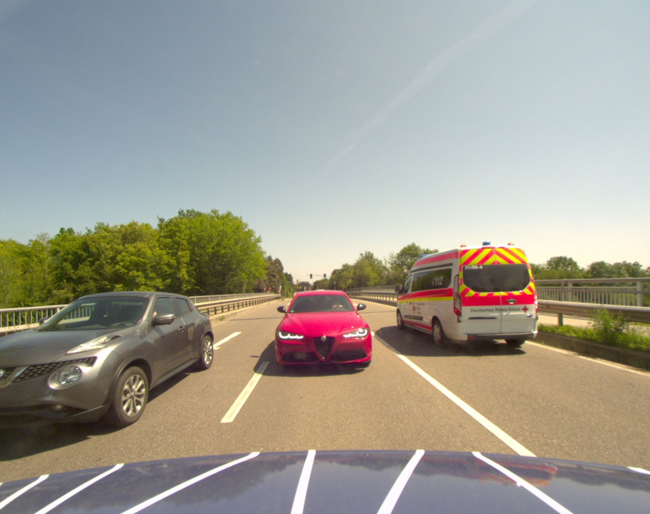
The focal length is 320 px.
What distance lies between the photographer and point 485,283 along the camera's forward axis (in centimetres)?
578

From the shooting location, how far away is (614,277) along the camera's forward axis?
237 feet

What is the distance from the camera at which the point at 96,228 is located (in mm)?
60912

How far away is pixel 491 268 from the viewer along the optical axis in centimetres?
568

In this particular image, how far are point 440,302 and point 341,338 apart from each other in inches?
116

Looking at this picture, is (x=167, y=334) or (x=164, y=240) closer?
(x=167, y=334)

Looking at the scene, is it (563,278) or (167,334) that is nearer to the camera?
(167,334)

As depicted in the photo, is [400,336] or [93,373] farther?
[400,336]

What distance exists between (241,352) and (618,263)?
309 ft

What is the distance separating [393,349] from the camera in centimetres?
811

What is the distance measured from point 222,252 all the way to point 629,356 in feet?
145

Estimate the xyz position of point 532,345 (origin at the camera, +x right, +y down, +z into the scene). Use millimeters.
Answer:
(3530, 1530, 5489)

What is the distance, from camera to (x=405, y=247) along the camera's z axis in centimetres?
5915

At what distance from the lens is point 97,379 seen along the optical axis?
3071 millimetres

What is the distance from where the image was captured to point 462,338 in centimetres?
616

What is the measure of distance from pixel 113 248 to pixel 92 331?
4228cm

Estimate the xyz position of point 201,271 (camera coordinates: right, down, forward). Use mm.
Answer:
(-22353, 2635, 57013)

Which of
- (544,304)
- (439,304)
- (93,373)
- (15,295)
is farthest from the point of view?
(15,295)

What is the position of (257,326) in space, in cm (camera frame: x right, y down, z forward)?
(-303, 308, 1382)

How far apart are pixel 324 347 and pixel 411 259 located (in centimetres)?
5276

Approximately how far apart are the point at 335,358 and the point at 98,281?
41.9 meters

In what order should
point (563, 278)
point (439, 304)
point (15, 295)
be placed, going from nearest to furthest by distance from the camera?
point (439, 304)
point (15, 295)
point (563, 278)

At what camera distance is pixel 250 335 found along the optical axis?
438 inches
